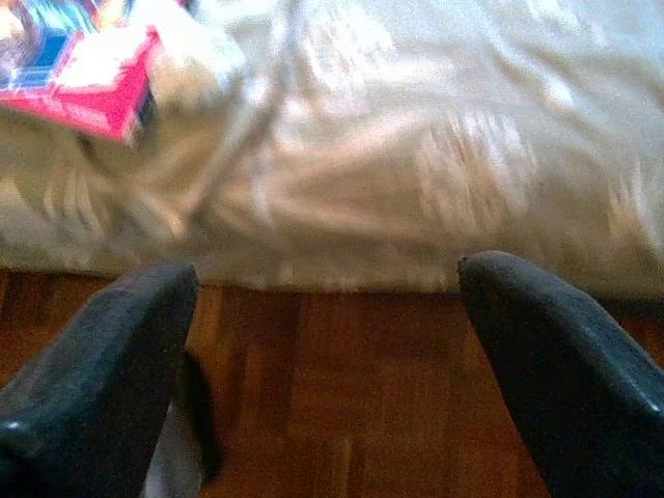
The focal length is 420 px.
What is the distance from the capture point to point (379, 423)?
681 millimetres

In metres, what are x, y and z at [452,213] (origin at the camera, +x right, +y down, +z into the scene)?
(0.089, -0.025, 0.299)

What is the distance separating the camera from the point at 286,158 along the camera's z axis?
10.87 inches

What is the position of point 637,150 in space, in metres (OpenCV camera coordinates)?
(0.214, -0.067, 0.286)

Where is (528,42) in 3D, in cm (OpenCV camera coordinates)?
(13.6, -14.1, 28.1)

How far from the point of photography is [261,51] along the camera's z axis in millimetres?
267

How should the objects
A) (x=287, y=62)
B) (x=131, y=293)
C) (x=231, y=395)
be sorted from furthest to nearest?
(x=231, y=395) > (x=287, y=62) > (x=131, y=293)

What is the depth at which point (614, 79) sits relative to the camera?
11.13 inches

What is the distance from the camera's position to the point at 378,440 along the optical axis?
2.234 ft

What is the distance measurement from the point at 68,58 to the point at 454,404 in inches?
26.92

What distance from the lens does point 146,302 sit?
0.073 m

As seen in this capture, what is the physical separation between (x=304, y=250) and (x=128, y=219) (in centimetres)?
12.9

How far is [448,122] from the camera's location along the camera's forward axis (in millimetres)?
276

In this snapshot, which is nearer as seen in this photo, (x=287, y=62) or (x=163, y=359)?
(x=163, y=359)

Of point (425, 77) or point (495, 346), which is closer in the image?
point (495, 346)

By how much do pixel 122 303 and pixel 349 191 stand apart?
225mm

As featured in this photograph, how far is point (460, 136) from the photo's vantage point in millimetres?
277

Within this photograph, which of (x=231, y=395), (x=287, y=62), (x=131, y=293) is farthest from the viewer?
(x=231, y=395)

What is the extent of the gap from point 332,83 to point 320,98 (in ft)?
0.041

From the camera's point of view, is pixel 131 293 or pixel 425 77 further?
pixel 425 77

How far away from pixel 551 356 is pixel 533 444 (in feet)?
0.061

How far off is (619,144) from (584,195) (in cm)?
4.0

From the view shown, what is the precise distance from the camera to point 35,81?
24.1 cm
